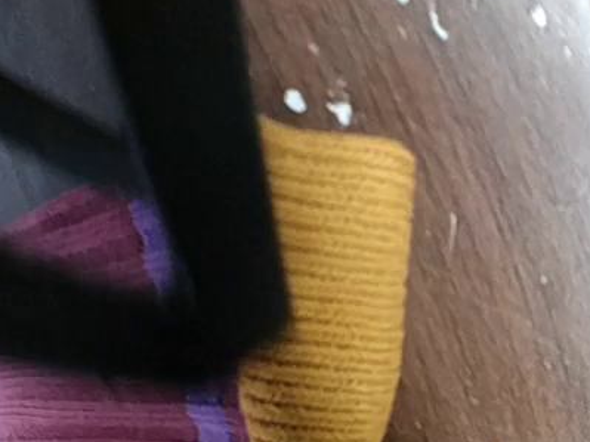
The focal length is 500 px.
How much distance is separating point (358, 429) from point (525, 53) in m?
0.07

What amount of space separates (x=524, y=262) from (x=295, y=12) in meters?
0.06

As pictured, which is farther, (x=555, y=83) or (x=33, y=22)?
(x=33, y=22)

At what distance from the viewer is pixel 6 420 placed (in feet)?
0.39

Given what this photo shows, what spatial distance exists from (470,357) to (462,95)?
48 mm

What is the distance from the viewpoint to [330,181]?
0.250ft

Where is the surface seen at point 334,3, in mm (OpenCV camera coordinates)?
(7, -42, 90)

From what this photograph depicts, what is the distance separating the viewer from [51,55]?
11.5 cm

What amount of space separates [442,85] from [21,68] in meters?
0.11

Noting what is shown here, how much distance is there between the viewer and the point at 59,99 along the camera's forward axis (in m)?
0.12

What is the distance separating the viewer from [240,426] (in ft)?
0.33

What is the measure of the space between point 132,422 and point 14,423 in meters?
0.04

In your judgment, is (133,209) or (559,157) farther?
(133,209)

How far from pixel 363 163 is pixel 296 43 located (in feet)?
0.11

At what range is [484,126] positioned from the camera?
0.08 meters

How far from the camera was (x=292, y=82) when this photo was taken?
0.309ft

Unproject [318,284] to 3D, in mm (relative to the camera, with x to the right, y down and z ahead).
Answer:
(4, 10, 75)

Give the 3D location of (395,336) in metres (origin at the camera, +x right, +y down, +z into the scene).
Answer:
(0.016, 0.018, 0.078)

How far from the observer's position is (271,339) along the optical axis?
73mm

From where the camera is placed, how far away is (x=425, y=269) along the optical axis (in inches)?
3.49

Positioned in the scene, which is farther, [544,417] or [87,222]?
[87,222]
